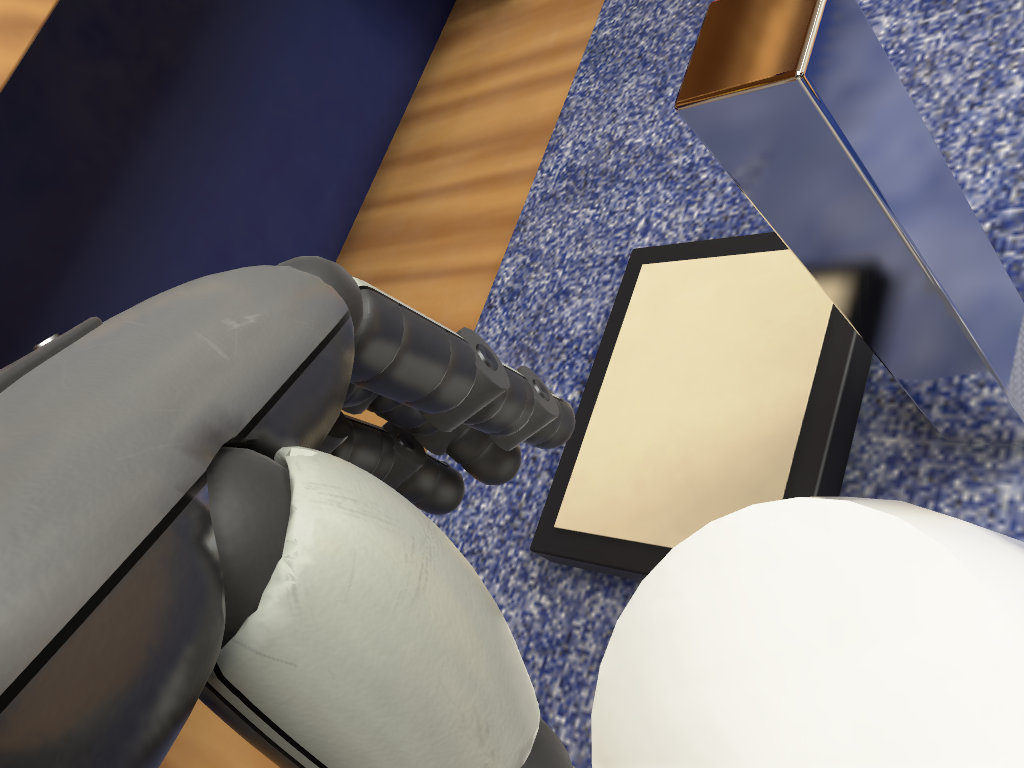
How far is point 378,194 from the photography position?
0.931 metres

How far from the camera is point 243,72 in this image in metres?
0.849

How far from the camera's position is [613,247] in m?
0.607

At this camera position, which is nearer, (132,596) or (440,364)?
(132,596)

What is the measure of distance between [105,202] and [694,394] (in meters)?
0.555

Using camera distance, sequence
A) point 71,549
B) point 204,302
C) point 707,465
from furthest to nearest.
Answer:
point 707,465
point 204,302
point 71,549

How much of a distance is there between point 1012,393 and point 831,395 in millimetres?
88

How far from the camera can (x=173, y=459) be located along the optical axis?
0.071 m

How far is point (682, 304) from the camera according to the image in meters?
0.506

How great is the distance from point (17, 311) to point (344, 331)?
0.719m

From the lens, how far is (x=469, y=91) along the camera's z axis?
90.3 cm

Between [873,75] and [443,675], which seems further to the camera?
[873,75]

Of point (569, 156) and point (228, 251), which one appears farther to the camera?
point (228, 251)

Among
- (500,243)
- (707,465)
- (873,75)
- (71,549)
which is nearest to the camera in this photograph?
(71,549)

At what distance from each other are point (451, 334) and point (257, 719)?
78 millimetres

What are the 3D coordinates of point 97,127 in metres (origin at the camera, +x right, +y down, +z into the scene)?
(-0.352, -0.218, 0.758)

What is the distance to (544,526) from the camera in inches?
19.68

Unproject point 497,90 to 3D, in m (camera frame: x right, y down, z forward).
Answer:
(-0.014, -0.284, 0.866)

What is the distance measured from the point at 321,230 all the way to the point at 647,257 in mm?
464

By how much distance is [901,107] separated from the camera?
0.267m

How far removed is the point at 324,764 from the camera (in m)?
0.078

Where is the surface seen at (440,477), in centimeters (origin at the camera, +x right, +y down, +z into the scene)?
(-1.5, 2.0, 18.7)

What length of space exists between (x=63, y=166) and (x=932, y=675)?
0.775 metres
